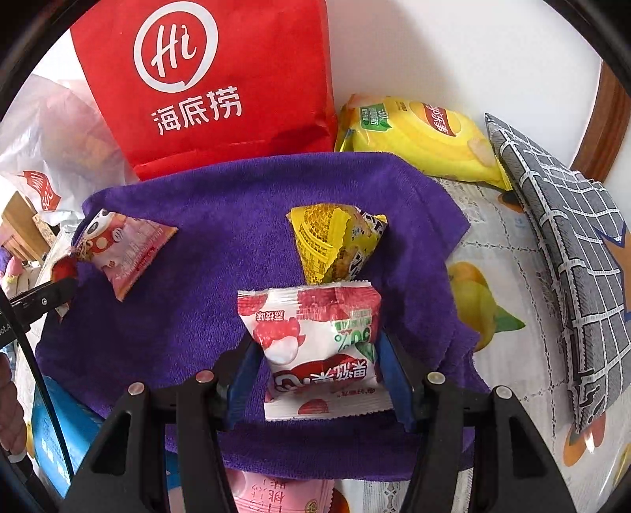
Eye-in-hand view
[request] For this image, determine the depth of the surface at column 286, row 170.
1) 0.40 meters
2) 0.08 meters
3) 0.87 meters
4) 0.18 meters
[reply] 4
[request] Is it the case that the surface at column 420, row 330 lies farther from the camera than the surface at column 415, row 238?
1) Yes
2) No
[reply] 2
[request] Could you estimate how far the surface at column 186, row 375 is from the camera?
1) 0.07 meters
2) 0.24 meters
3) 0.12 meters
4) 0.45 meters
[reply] 3
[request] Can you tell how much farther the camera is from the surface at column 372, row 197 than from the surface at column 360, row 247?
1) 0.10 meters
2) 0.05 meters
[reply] 2
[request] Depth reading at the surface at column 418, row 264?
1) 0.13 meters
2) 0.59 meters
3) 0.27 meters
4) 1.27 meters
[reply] 1
